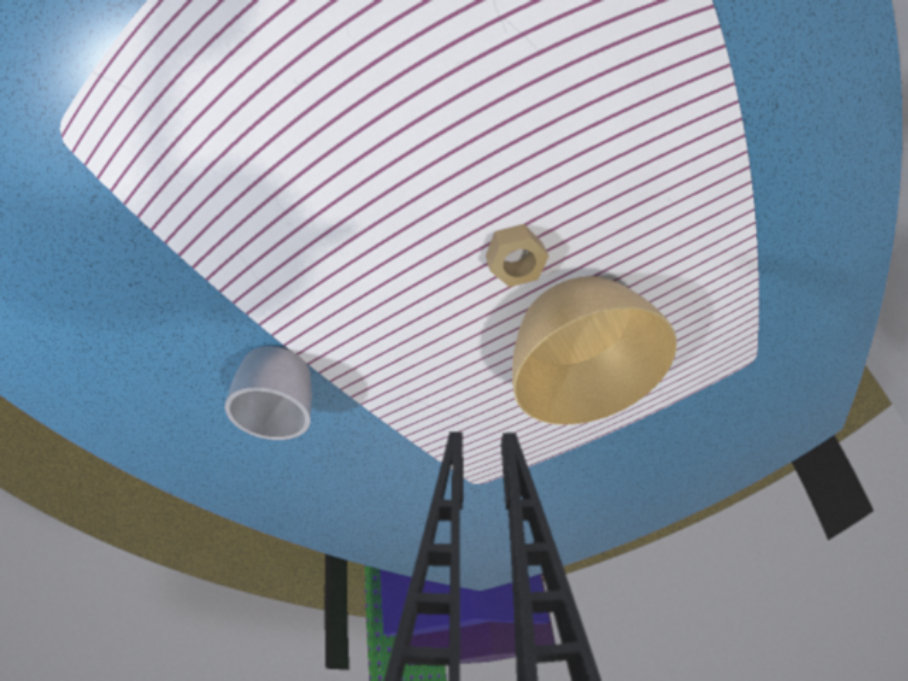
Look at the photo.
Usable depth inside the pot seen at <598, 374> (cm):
4.9
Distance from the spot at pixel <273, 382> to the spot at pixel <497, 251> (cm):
16.9
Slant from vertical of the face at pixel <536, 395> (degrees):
15
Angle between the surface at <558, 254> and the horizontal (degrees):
0
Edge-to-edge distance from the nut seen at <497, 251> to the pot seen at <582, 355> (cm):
1.7
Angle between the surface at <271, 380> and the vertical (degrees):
1
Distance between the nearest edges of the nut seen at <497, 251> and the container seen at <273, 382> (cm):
15.2
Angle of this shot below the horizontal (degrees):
45
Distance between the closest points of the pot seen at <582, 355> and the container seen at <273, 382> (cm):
14.3
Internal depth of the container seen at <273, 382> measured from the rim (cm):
4.0
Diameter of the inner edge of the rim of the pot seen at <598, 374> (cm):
11.6
